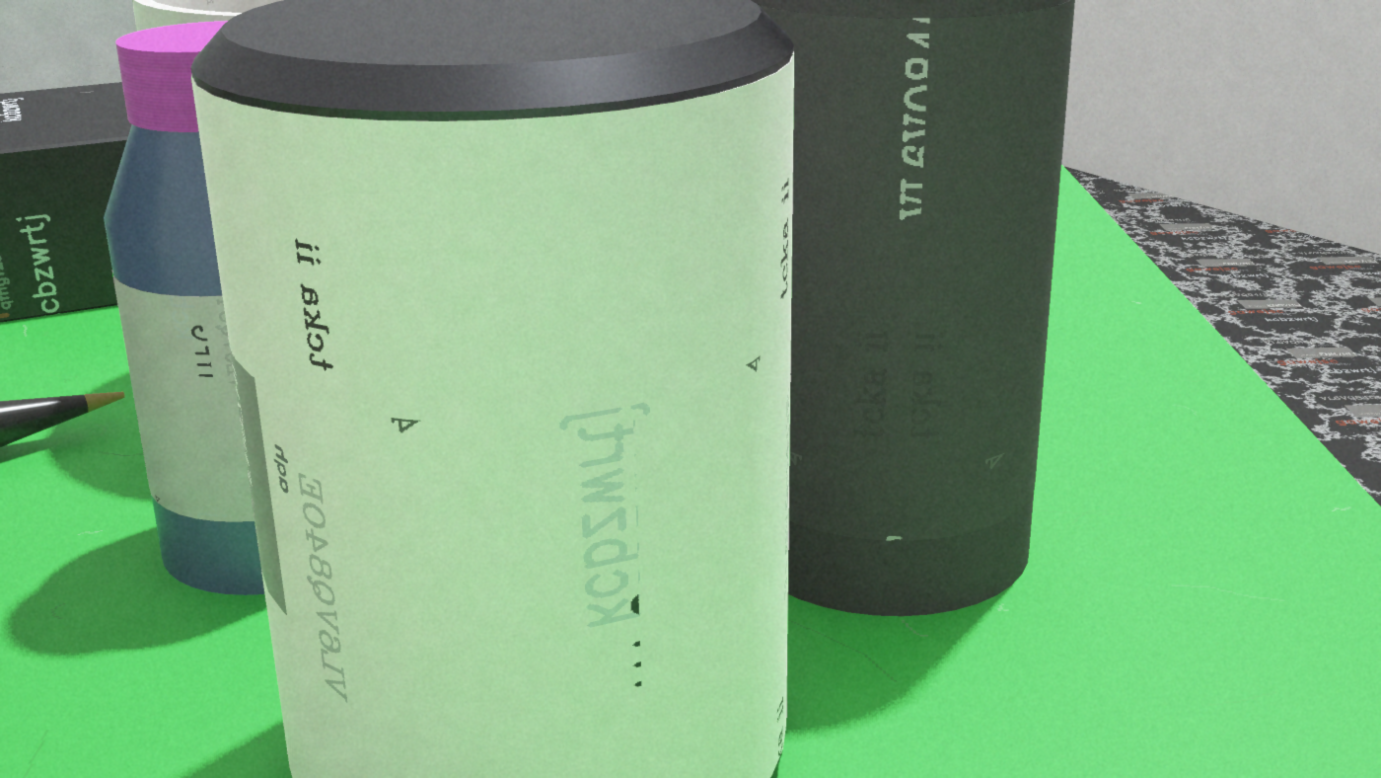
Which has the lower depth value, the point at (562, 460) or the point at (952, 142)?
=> That would be the point at (562, 460).
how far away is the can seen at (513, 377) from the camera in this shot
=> It's about 16.9 centimetres away.
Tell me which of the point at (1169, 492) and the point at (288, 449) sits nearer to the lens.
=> Looks like the point at (288, 449).
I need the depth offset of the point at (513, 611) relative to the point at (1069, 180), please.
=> I'd say -34.6 centimetres.
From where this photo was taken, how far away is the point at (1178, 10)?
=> Approximately 366.6 centimetres.
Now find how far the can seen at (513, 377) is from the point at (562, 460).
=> Somewhere around 1.2 centimetres.
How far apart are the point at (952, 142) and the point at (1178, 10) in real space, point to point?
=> roughly 372.0 centimetres
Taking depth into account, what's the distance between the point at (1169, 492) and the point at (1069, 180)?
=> Best guess: 24.0 centimetres.
